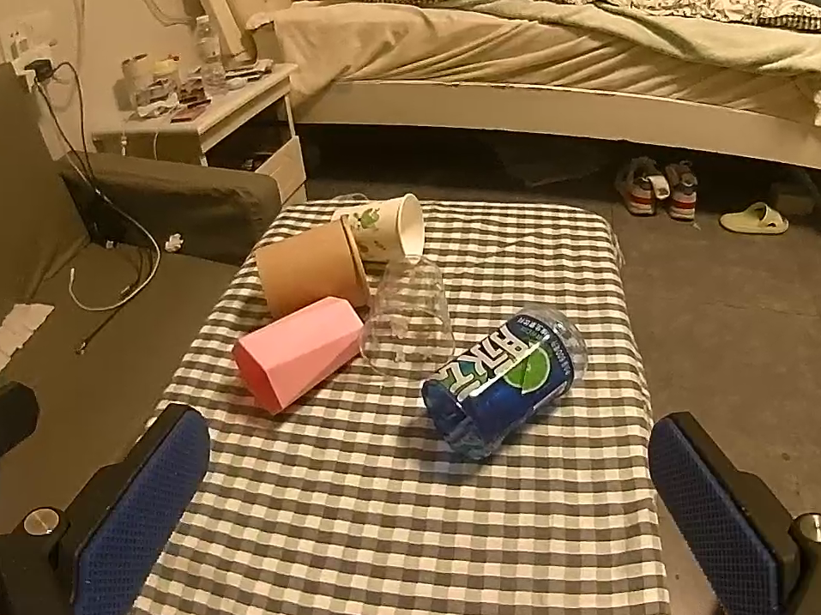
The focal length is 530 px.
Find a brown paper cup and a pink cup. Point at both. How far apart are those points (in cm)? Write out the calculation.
Brown paper cup: pixel (314, 265), depth ~ 43.3 cm
Pink cup: pixel (291, 354), depth ~ 37.1 cm
Offset in the image plane ~ 6.4 cm
Depth offset = 43.3 - 37.1 = 6.2 cm
Distance = sqrt(offset in the image plane**2 + depth offset**2) = sqrt(6.4**2 + 6.2**2) = 8.9 cm
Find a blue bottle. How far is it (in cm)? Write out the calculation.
Location: (524, 365)
Opposite edges: (439, 432), (573, 327)
Span in the image = sqrt((573 - 439)**2 + (432 - 327)**2) = 170 px
Actual span ~ 12.0 cm
Depth = focal length * actual span / span in the image = 530 * 12.0 / 170 = 37.4 cm
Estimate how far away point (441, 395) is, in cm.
33.4
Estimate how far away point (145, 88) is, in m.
1.12
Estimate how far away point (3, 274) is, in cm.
79.1
